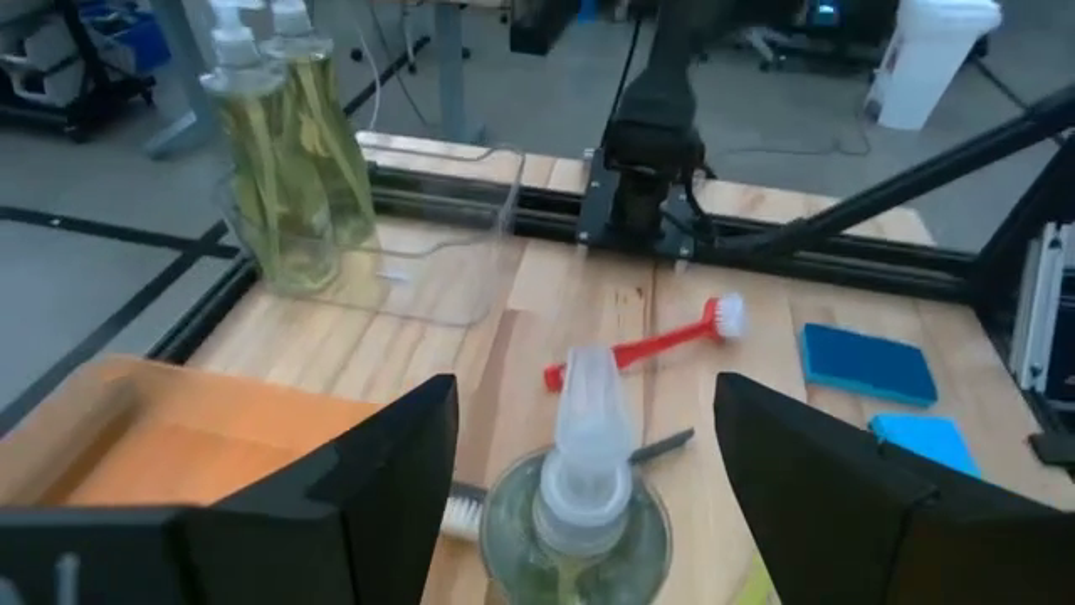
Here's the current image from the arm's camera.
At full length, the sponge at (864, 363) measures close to 0.112 meters.
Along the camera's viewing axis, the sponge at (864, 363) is 0.483 meters out.
